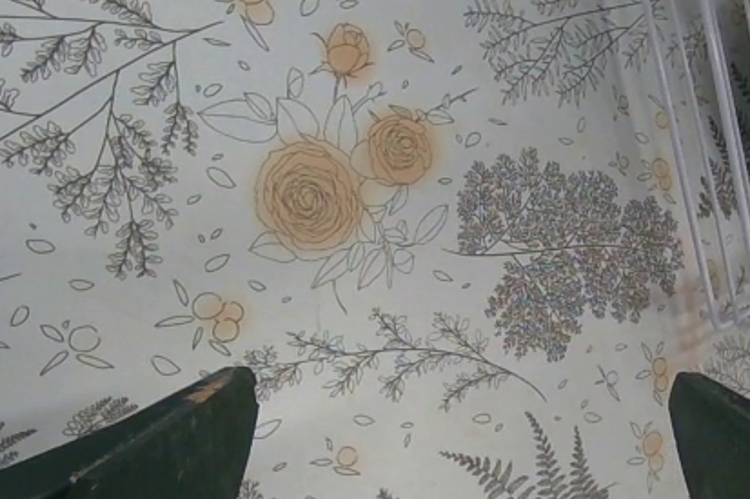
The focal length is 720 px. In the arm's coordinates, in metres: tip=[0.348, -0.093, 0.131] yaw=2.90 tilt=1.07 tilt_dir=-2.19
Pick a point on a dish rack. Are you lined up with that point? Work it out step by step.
Dish rack: at (734, 280)
Where the gripper would land if lowered vertically: (281, 374)
Offset right in the picture ≈ 0.241 m
Offset up in the picture ≈ 0.048 m
Picture right, in the arm's axes = (cos(yaw), sin(yaw)) = (cos(2.90), sin(2.90)) = (-0.971, 0.239)
Picture up, in the arm's axes = (-sin(yaw), cos(yaw)) = (-0.239, -0.971)
Move = offset right × picture right + offset up × picture up = 0.241 × (-0.971, 0.239) + 0.048 × (-0.239, -0.971) = (-0.245, 0.011) m
Target = tip + move = (0.348, -0.093) + (-0.245, 0.011) = (0.103, -0.082) m
Distance to move = √((-0.245)² + 0.011²) = 0.245 m
Lined up (within 0.02 m)? 0.245 ≥ 0.02, so no
